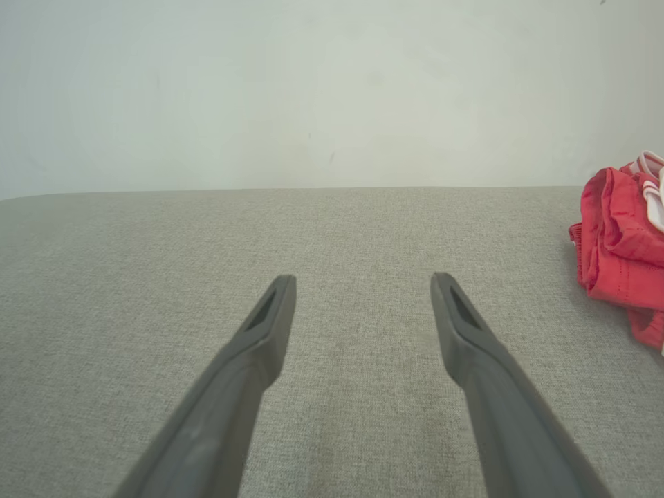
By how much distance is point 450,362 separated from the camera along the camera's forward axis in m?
0.08

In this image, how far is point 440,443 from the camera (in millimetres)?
151

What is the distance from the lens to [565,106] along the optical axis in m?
0.48

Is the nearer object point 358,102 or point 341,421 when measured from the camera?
point 341,421

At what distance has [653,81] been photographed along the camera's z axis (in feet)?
1.45

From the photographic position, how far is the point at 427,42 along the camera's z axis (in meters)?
0.49

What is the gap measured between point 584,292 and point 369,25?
46.7 cm

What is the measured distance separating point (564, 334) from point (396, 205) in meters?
0.22

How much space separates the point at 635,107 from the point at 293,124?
53.0cm

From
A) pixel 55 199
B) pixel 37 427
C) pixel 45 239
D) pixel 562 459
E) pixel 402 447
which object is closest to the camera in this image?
pixel 562 459

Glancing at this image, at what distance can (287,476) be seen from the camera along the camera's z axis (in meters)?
0.15

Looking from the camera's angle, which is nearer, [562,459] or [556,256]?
[562,459]

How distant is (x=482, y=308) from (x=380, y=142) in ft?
1.36

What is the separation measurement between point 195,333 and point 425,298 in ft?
0.51

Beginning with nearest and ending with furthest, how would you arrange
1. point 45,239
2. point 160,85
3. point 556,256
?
point 556,256, point 45,239, point 160,85

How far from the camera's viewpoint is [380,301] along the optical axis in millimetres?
235

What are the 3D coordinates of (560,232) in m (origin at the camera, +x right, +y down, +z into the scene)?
(0.207, -0.016, 0.287)

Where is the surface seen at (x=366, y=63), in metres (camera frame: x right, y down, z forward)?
(0.052, -0.277, 0.524)

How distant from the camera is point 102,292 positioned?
0.932 ft

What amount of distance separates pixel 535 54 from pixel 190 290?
541 mm

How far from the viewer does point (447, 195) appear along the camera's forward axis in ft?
1.28

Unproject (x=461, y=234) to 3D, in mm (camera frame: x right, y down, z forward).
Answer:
(118, -14, 300)

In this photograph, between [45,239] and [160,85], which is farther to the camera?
[160,85]
